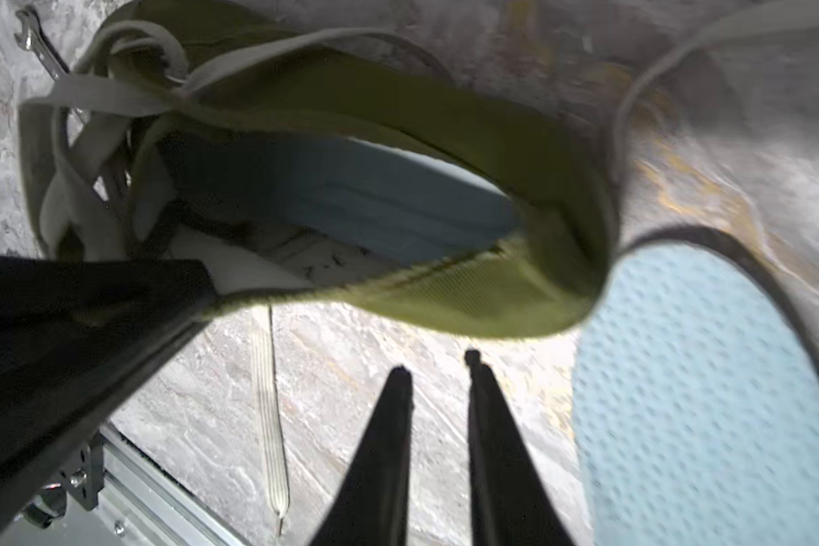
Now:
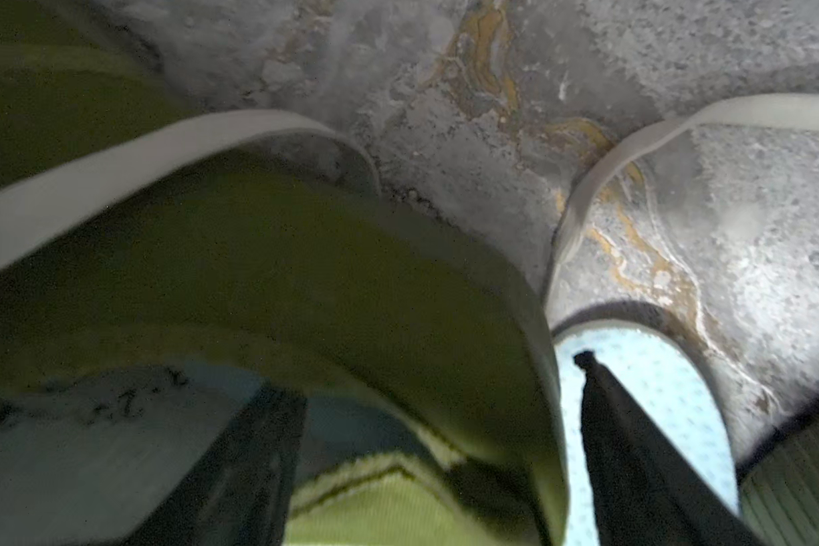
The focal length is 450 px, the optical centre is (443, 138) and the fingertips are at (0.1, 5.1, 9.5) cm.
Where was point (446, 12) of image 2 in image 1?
[491, 3]
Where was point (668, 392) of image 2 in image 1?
[733, 310]
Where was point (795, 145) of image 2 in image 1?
out of view
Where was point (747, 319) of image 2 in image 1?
out of view
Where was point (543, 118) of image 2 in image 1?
[575, 69]
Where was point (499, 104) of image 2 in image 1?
[539, 64]
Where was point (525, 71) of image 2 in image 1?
[555, 34]
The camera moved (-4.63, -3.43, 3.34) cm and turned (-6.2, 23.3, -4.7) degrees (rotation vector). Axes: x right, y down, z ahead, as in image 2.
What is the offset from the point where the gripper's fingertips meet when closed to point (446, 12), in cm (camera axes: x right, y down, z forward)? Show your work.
Match in image 1: (491, 3)
Lens distortion: small
Without the rotation = (491, 3) rotated by (6.2, -23.3, 4.7) degrees = (316, -62)
Parallax in x = 316 - 446 = -130 px
Pixels from centre = 316 - 443 = -127 px
Depth = (focal length * move right - pixels from centre * move ahead) / parallax = (450 * (-4.63) - (-127) * 3.34) / (-130) = (-2083.5 - (-424.18)) / (-130) = -1659.32 / (-130) = 12.8 cm
Right of the camera: about 0.1 cm
Down from the camera: about -3.3 cm
From the fingertips = (right, down, depth) - fingertips = (0.1, -3.3, 12.8) - (0.1, 5.1, 9.5) = (0.0, -8.4, 3.3) cm
Between the fingers? no
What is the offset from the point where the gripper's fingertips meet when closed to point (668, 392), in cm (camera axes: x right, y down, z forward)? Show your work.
Match in image 1: (733, 310)
Lens distortion: small
Without the rotation = (733, 310) rotated by (6.2, -23.3, 4.7) degrees = (503, 248)
Parallax in x = 503 - 668 = -165 px
Pixels from centre = 503 - 443 = 60 px
Depth = (focal length * move right - pixels from centre * move ahead) / parallax = (450 * (-4.63) - 60 * 3.34) / (-165) = (-2083.5 - 200.4) / (-165) = -2283.9 / (-165) = 13.8 cm
Right of the camera: about 6.9 cm
Down from the camera: about 7.3 cm
From the fingertips = (right, down, depth) - fingertips = (6.9, 7.3, 13.8) - (0.1, 5.1, 9.5) = (6.8, 2.2, 4.3) cm
Between the fingers? no
